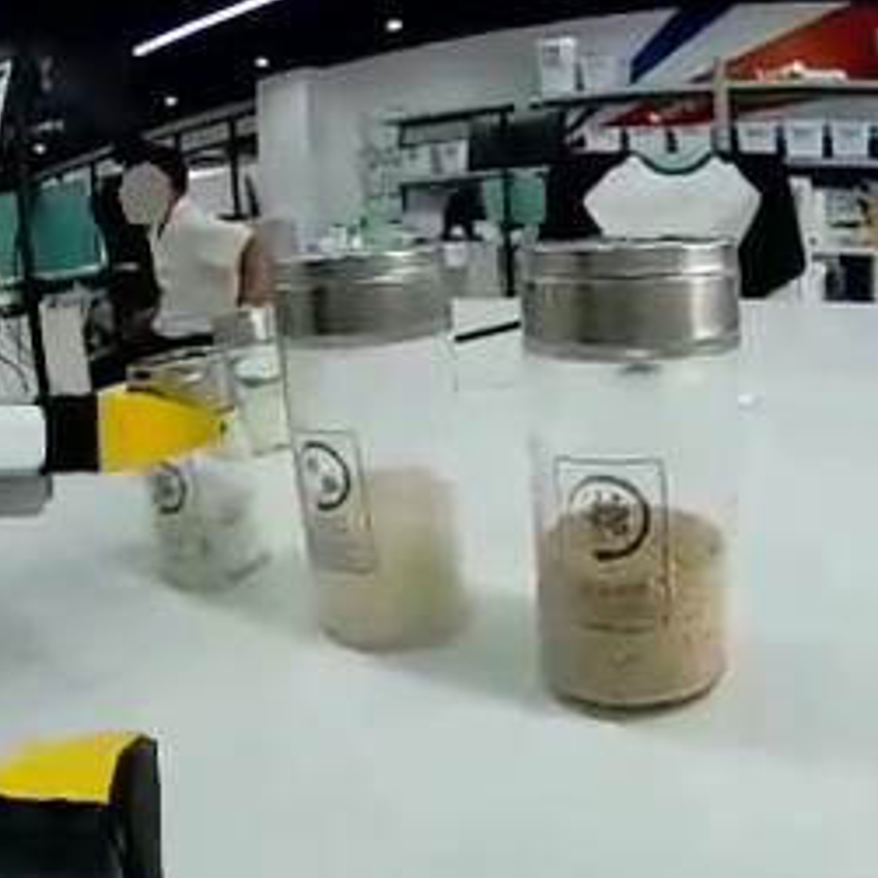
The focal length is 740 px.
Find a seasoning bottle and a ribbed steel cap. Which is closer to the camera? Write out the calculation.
Seasoning bottle: at (211, 540), depth ≈ 25.8 cm
Ribbed steel cap: at (606, 299), depth ≈ 15.7 cm
Depths: 15.7 < 25.8
Closer: ribbed steel cap
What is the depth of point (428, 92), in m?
5.366
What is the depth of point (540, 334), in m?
0.169
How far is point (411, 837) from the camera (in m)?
0.144
